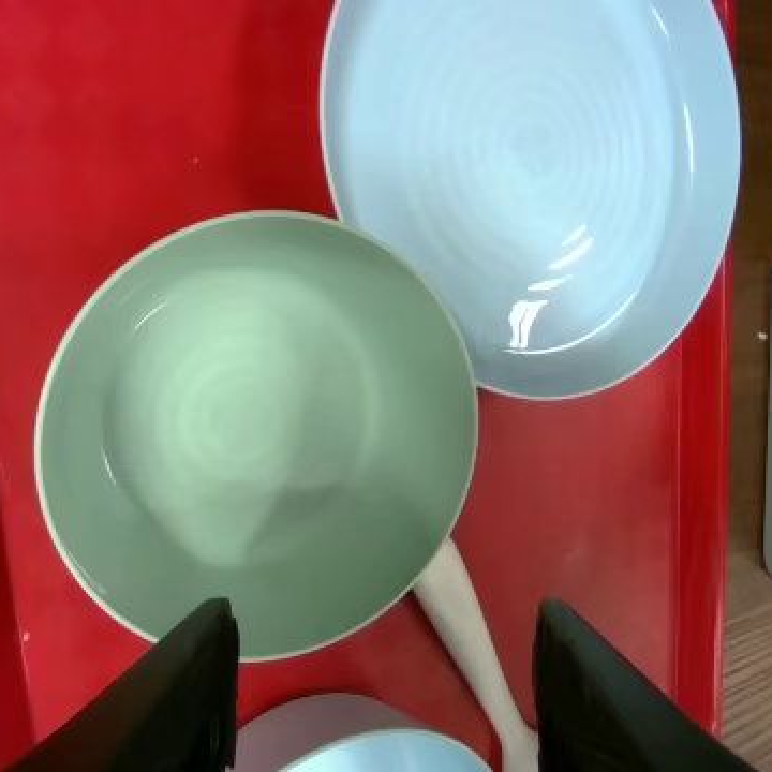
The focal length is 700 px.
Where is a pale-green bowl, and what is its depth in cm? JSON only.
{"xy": [258, 429], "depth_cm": 22.6}
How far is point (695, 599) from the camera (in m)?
0.322
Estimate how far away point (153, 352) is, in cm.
20.8
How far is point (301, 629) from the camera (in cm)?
19.8
